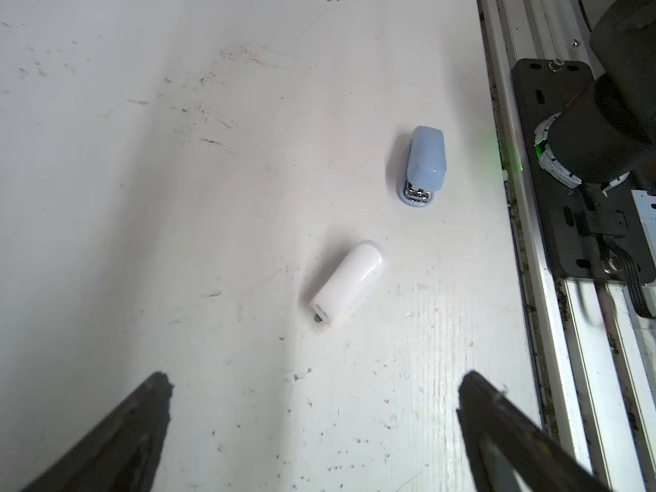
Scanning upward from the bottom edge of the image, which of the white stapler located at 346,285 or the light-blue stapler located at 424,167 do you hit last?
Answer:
the light-blue stapler
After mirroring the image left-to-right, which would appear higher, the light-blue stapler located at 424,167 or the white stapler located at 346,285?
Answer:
the light-blue stapler
